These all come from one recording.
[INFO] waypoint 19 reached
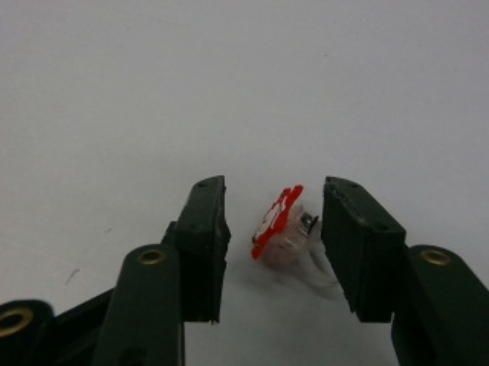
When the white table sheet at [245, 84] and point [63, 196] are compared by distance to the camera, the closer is point [63, 196].
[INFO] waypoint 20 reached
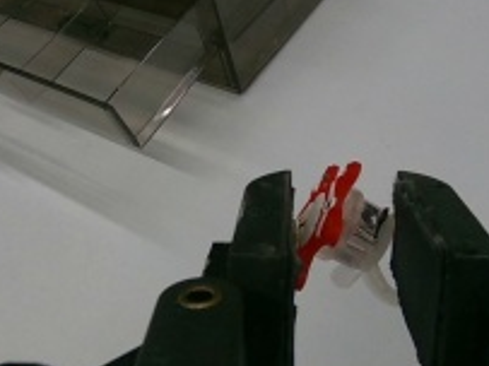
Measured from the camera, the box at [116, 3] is 29.3 cm away.
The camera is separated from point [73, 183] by 28.8 cm.
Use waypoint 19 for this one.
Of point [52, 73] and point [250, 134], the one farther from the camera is point [52, 73].
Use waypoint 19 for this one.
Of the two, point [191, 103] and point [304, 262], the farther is point [191, 103].
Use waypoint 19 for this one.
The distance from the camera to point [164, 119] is 15.6 cm.
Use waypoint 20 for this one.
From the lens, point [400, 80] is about 28.2 cm away.
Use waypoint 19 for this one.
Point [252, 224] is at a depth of 12.5 cm.
